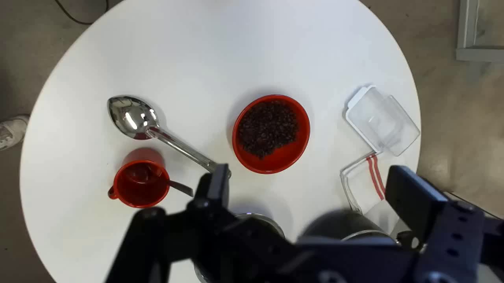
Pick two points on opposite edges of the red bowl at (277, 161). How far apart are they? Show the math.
Physical size ≈ 16.4 cm
Edge pixels: (241, 163), (300, 104)
Size in pixels = √((300 − 241)² + (163 − 104)²) = 83 px
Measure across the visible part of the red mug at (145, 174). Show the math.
Physical size ≈ 11.1 cm
Edge pixels: (131, 206), (156, 150)
Size in pixels = √((156 − 131)² + (206 − 150)²) = 61 px
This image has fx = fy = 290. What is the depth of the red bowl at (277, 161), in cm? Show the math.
Distance from the camera = focal length × physical size ÷ size in pixels = 290 × 16.4 ÷ 83 = 57.3 cm
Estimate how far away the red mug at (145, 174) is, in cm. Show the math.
Distance from the camera = focal length × physical size ÷ size in pixels = 290 × 11.1 ÷ 61 = 52.8 cm
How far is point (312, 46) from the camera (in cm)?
58.0
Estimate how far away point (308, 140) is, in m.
0.58
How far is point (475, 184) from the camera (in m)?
1.96
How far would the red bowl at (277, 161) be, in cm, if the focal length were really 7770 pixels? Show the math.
Distance from the camera = focal length × physical size ÷ size in pixels = 7770 × 16.4 ÷ 83 = 1535.3 cm
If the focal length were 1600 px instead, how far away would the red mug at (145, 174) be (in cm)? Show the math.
Distance from the camera = focal length × physical size ÷ size in pixels = 1600 × 11.1 ÷ 61 = 291.1 cm
